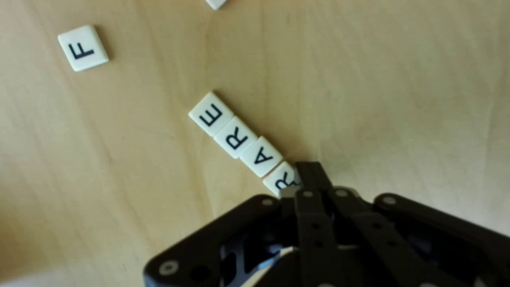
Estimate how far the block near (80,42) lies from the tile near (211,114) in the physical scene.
Estimated: 7.4 centimetres.

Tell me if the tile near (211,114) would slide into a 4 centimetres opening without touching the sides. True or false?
True

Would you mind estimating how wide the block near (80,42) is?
That'd be about 1.9 centimetres.

